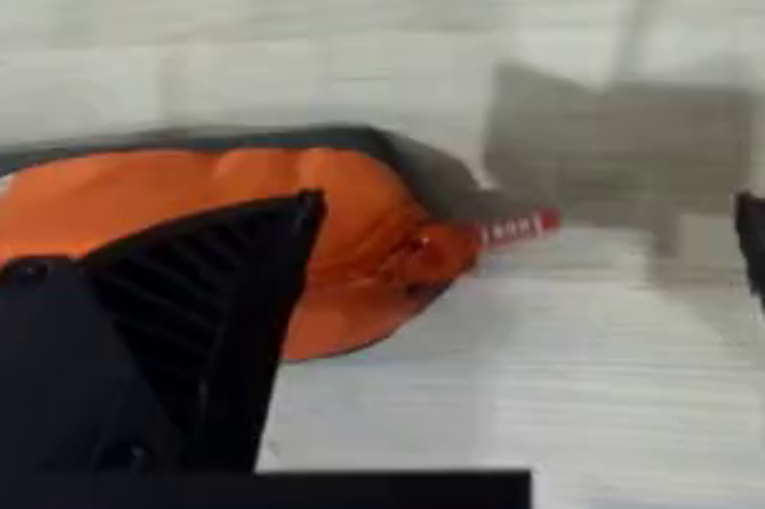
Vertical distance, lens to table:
0.304 m
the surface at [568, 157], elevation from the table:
0.000 m
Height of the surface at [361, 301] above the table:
0.045 m
